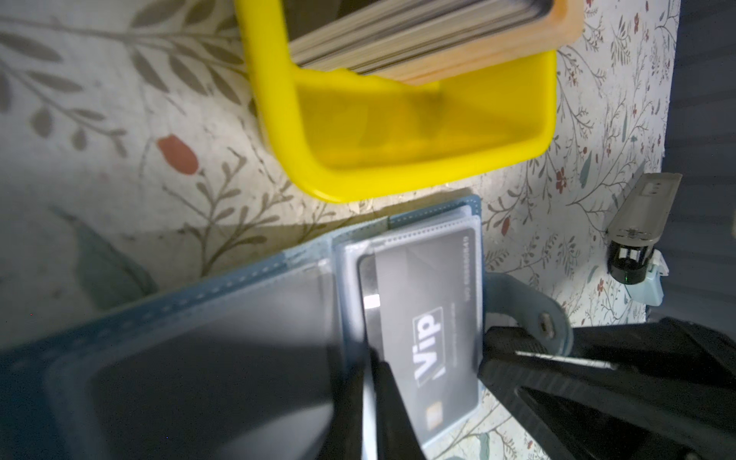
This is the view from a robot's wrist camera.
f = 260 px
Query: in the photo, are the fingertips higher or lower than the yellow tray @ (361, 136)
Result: lower
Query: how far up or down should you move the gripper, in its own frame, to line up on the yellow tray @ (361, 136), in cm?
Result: 7.5 centimetres up
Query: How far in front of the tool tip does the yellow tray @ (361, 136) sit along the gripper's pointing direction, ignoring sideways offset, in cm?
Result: 3.2 centimetres
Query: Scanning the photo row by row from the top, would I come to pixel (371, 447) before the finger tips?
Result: no
